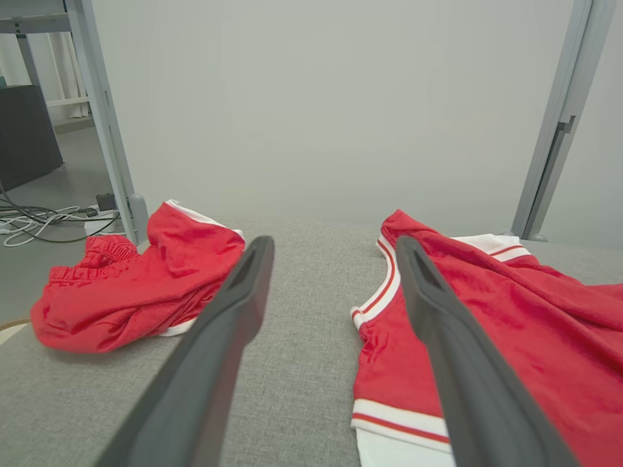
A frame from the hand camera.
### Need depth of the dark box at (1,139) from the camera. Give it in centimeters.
154.9 cm

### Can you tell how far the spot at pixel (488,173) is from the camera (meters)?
0.641 m

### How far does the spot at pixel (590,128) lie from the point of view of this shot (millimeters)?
552 mm

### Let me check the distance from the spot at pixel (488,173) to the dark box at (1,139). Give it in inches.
81.1 in

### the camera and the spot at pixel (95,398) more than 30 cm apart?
No

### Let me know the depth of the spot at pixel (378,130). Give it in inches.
26.3 in

